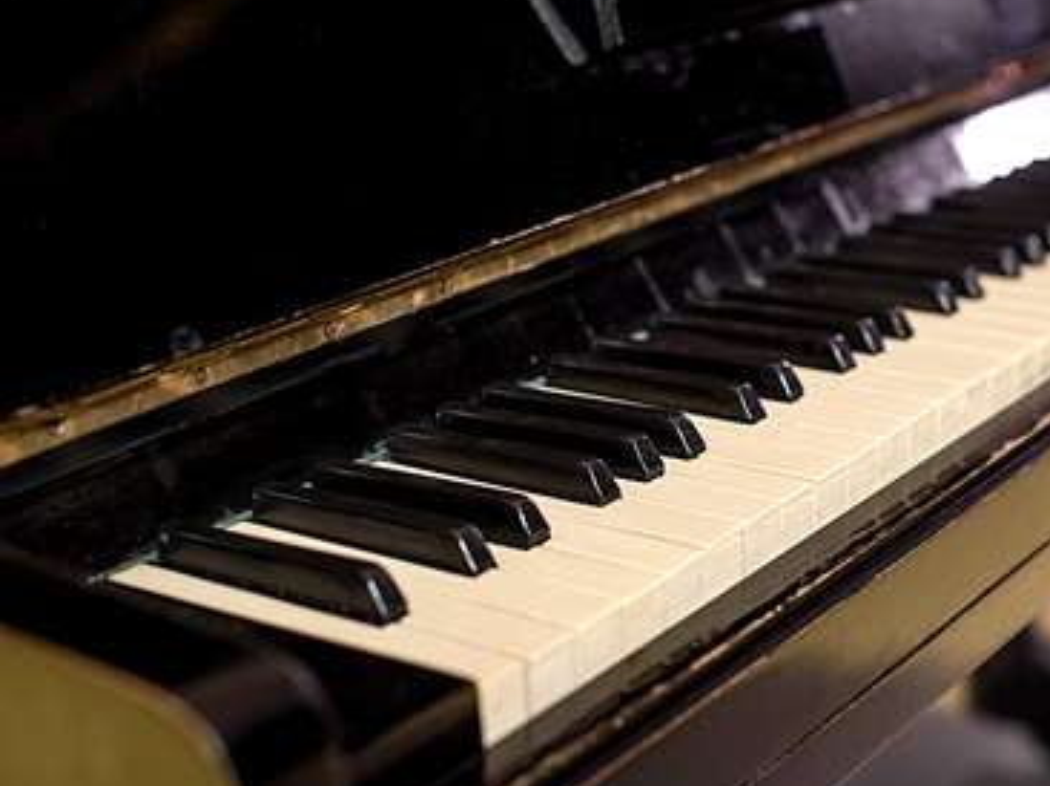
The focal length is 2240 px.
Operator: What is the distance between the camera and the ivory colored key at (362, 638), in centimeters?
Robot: ~67.7 cm
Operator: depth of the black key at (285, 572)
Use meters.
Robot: ~0.704 m
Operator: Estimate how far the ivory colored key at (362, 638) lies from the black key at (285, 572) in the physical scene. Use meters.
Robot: ~0.043 m
